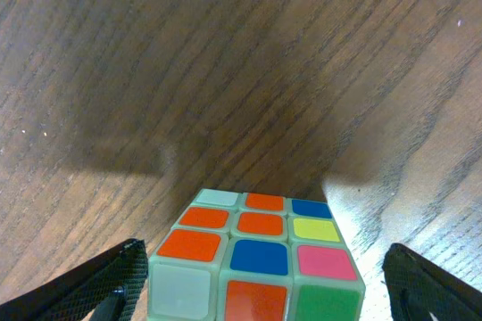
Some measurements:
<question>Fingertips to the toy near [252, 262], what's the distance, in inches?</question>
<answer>Around 0.8in</answer>
